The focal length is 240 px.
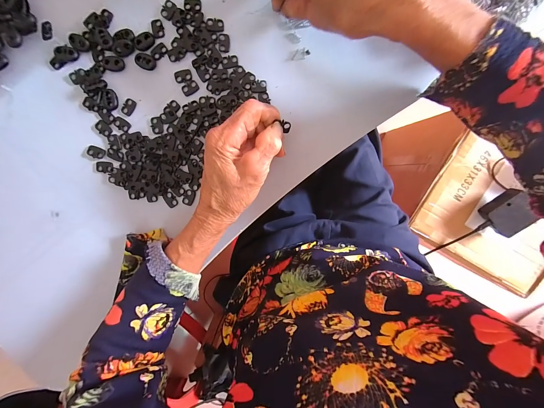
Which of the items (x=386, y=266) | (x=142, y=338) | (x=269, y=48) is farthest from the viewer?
(x=386, y=266)

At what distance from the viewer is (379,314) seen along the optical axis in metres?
0.261

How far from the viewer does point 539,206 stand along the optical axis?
0.215 m

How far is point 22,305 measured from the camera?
28.5cm

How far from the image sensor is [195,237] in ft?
0.767

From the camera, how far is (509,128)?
18.7cm

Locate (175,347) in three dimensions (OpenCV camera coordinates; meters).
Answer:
(-0.464, 0.689, 1.157)

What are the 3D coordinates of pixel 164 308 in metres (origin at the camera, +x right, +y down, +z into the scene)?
(-0.109, 0.106, 0.244)

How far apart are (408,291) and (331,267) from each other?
0.093 meters

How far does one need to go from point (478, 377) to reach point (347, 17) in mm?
280

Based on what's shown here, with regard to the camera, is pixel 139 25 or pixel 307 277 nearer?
pixel 139 25

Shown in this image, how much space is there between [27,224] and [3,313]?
11.1cm

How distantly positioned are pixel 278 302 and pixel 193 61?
0.312m

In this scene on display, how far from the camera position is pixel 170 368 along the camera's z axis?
3.717 feet

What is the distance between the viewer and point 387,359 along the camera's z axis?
0.634 feet

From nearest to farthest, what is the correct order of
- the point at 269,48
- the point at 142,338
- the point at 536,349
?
the point at 536,349, the point at 142,338, the point at 269,48

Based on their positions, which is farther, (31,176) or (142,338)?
(31,176)

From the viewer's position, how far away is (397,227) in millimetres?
411

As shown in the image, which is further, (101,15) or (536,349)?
(101,15)

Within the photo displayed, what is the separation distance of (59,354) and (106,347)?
14.2 cm

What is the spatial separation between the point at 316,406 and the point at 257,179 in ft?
0.587

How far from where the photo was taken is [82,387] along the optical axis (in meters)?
0.220

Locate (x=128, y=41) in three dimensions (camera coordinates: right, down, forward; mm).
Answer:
(-150, -170, 252)
